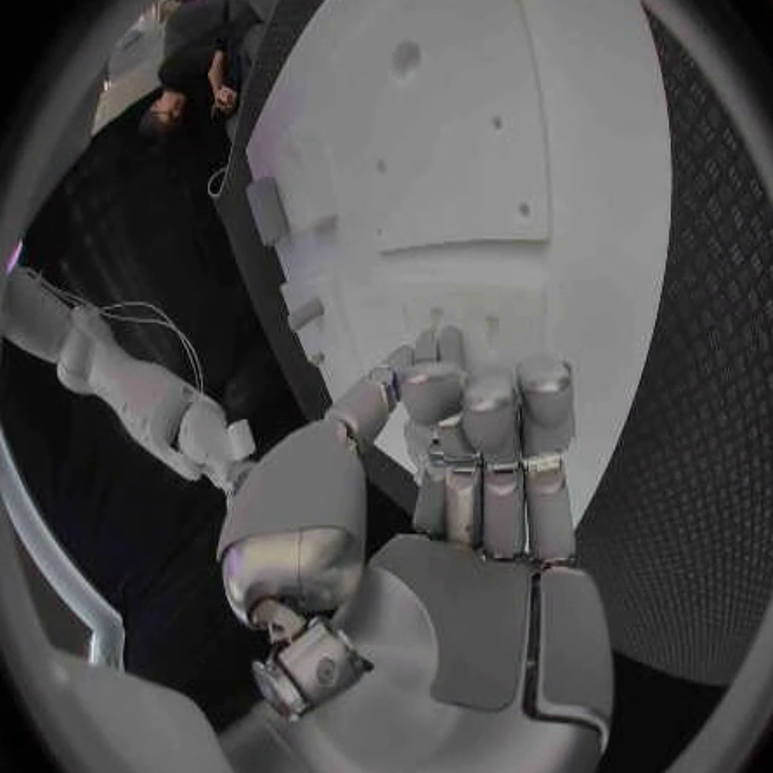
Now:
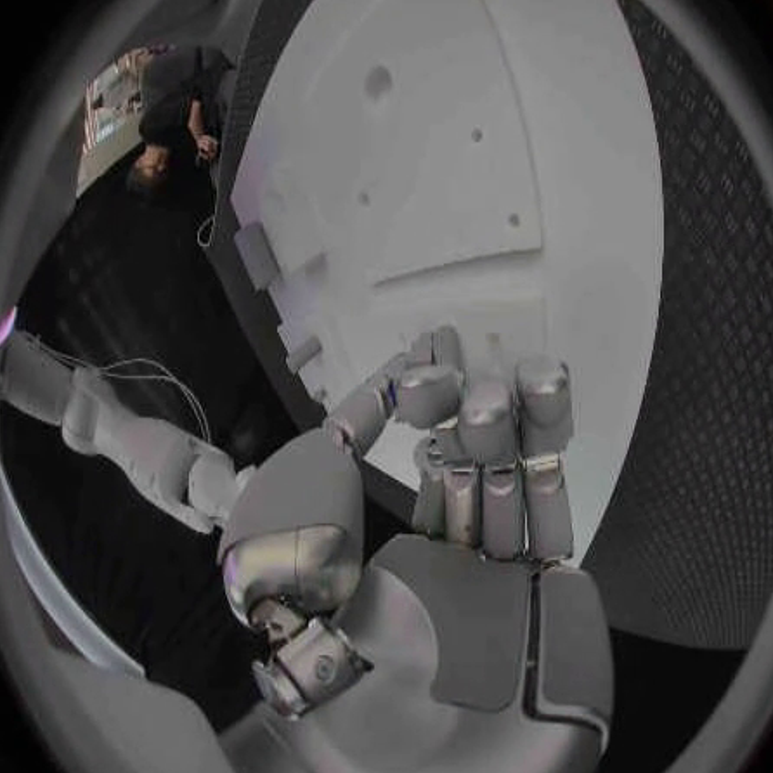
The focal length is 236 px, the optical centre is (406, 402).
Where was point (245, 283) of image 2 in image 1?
[252, 237]
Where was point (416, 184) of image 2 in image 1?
[433, 161]
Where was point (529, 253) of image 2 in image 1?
[536, 244]
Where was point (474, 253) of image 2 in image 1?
[482, 237]
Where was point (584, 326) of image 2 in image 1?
[583, 326]
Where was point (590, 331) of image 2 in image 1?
[588, 332]
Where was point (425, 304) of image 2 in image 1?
[430, 279]
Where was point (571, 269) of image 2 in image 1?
[575, 268]
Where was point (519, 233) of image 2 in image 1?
[527, 222]
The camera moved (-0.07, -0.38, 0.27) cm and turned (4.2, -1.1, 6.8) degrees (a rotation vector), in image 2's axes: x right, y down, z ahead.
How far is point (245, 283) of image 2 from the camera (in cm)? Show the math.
In image 1: (252, 237)
Lens distortion: too large to triangulate
Estimated depth ≈ 34.9 cm
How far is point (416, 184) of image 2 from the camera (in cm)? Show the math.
In image 1: (433, 161)
Lens distortion: too large to triangulate
Estimated depth ≈ 9.5 cm
